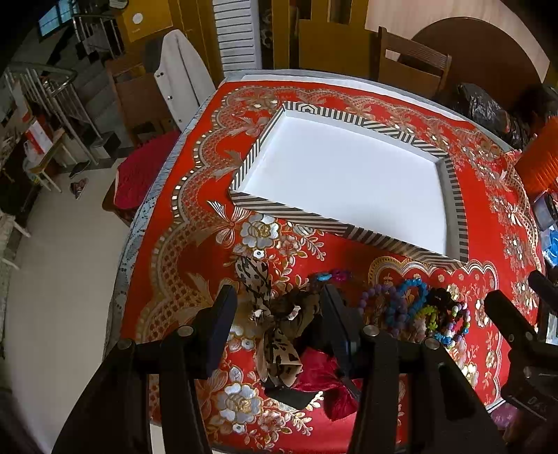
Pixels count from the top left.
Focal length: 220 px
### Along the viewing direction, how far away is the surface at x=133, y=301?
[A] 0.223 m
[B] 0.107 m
[A] 0.223 m

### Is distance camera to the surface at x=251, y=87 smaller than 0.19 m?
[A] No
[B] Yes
[A] No

